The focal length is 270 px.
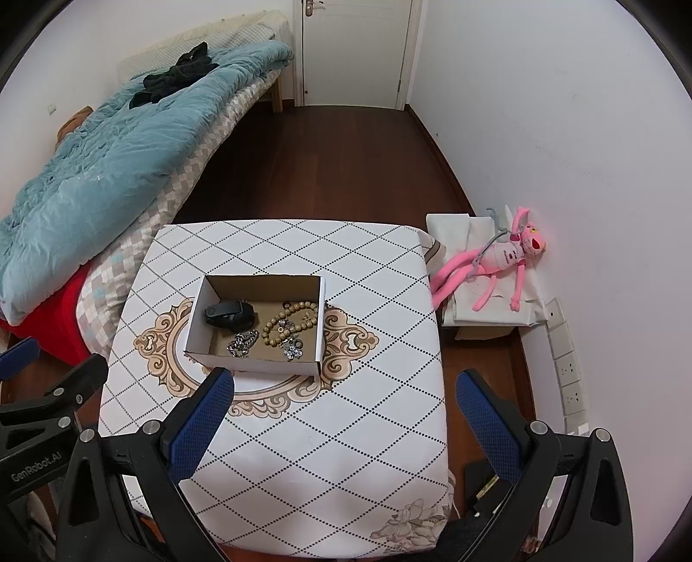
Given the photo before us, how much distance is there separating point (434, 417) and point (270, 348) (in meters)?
0.254

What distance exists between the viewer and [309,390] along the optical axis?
345 mm

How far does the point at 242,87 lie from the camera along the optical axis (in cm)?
93.5

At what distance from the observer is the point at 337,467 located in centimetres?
29.3

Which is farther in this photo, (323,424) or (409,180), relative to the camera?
(409,180)

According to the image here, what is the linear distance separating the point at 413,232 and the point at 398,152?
1.249 metres

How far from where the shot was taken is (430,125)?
4.837ft

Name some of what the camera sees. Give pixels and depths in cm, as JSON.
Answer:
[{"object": "pink plush toy", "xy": [496, 260], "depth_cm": 73.1}, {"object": "watch", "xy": [229, 315], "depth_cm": 34.3}]

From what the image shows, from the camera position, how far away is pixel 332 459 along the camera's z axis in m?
0.297

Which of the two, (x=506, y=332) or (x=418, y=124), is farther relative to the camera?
(x=418, y=124)

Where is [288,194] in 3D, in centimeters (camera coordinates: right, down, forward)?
(-27.0, -47.9, 120.4)

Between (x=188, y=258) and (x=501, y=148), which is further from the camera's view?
(x=501, y=148)

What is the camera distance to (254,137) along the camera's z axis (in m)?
1.521

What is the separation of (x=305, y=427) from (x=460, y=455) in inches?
24.76

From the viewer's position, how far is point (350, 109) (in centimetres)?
182.1

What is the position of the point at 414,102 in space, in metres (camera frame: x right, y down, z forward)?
(0.557, -1.526, 1.677)

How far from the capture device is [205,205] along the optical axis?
1.149 m

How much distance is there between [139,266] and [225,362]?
0.367m
